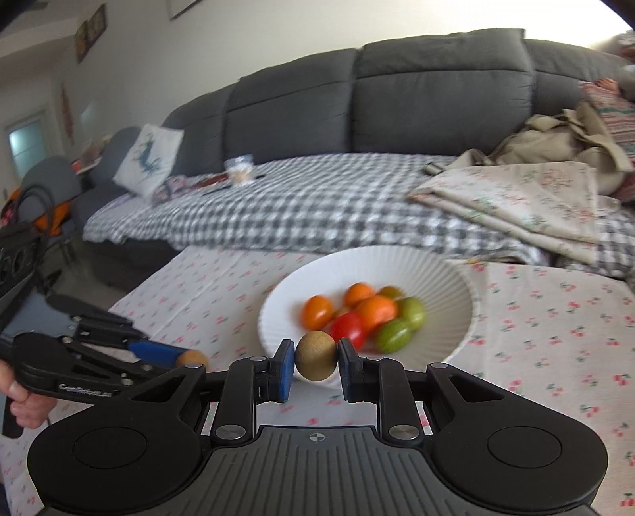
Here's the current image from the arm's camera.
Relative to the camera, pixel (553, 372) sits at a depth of 8 inches.
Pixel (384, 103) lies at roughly 31 inches from the camera.
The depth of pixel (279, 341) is 11 inches.
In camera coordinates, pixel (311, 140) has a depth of 37 inches.
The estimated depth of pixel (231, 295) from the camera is 17 inches.
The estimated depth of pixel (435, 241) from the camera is 15 inches.
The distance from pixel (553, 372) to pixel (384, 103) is 33 inches.
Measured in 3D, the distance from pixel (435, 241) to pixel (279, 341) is 10 inches.
